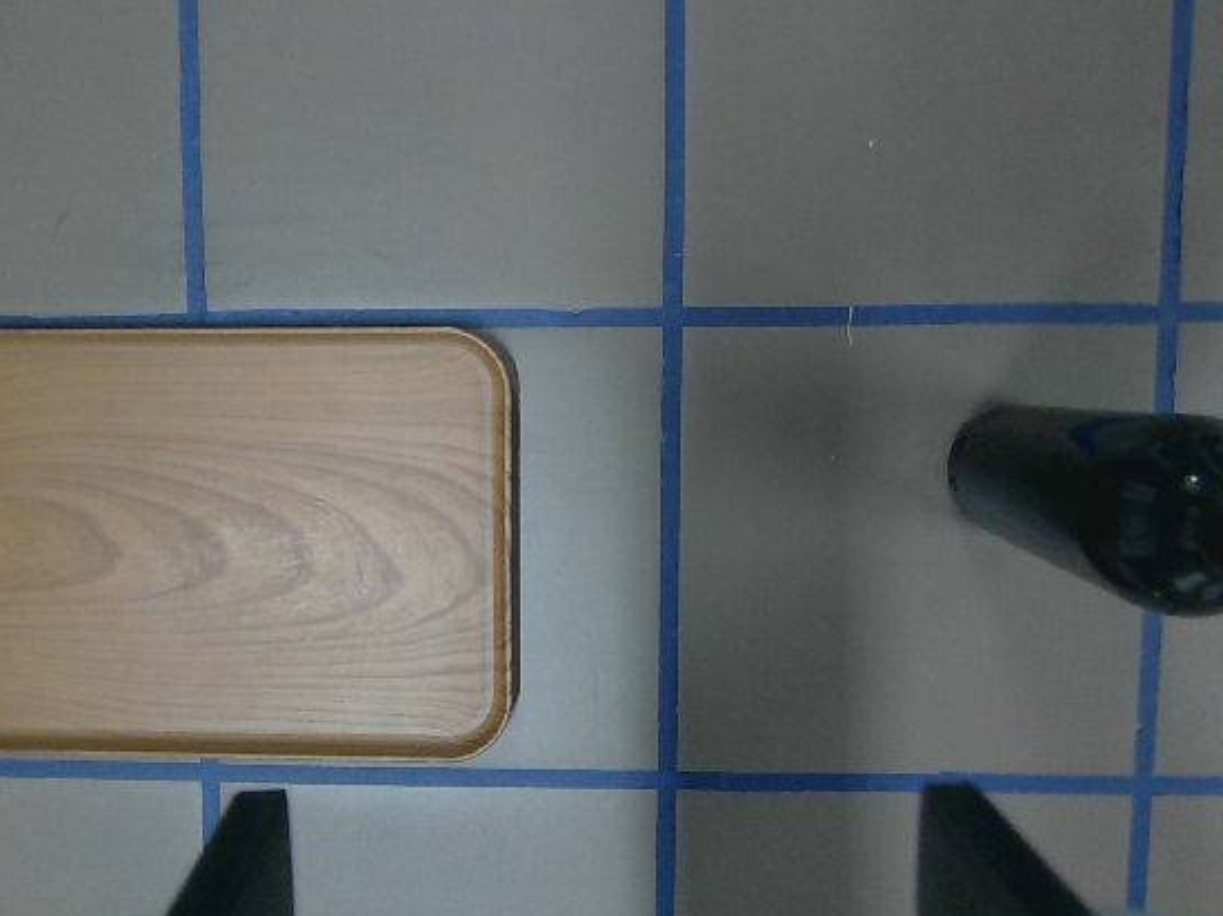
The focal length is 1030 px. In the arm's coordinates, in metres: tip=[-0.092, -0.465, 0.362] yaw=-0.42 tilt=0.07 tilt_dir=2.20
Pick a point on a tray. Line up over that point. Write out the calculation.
Tray: pixel (207, 543)
Spot straight below the gripper: (584, 501)
Error right in the picture ≈ -0.197 m
Error up in the picture ≈ -0.021 m
Picture right, in the arm's axes = (cos(yaw), sin(yaw)) = (cos(-0.42), sin(-0.42)) = (0.913, -0.408)
Picture up, in the arm's axes = (-sin(yaw), cos(yaw)) = (0.408, 0.913)
Move = error right · picture right + error up · picture up = -0.197 · (0.913, -0.408) + (-0.021) · (0.408, 0.913) = (-0.188, 0.061) m
New position = tip + move = (-0.092, -0.465) + (-0.188, 0.061) = (-0.280, -0.404) m
Distance to move = √((-0.188)² + 0.061²) = 0.198 m
Already lined up (within 0.02 m)? 0.198 ≥ 0.02, so no
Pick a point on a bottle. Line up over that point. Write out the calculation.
Bottle: pixel (1112, 494)
Spot straight below the gripper: (584, 501)
Error right in the picture ≈ 0.185 m
Error up in the picture ≈ 0.021 m
Picture right, in the arm's axes = (cos(yaw), sin(yaw)) = (cos(-0.42), sin(-0.42)) = (0.913, -0.408)
Picture up, in the arm's axes = (-sin(yaw), cos(yaw)) = (0.408, 0.913)
Move = error right · picture right + error up · picture up = 0.185 · (0.913, -0.408) + 0.021 · (0.408, 0.913) = (0.177, -0.056) m
New position = tip + move = (-0.092, -0.465) + (0.177, -0.056) = (0.085, -0.521) m
Distance to move = √(0.177² + (-0.056)²) = 0.186 m
Already lined up (within 0.02 m)? 0.186 ≥ 0.02, so no
